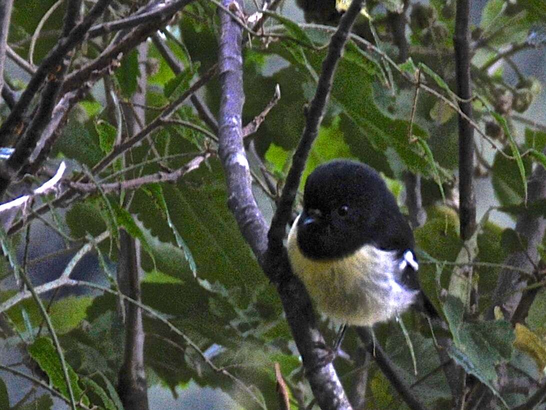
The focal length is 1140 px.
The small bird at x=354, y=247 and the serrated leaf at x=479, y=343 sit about 3 inches from each other.
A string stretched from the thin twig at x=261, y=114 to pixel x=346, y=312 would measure 4 inches.
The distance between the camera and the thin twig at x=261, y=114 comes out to 17 inches.
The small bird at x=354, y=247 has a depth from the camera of 20 inches.
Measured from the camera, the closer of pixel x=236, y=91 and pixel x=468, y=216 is pixel x=236, y=91.
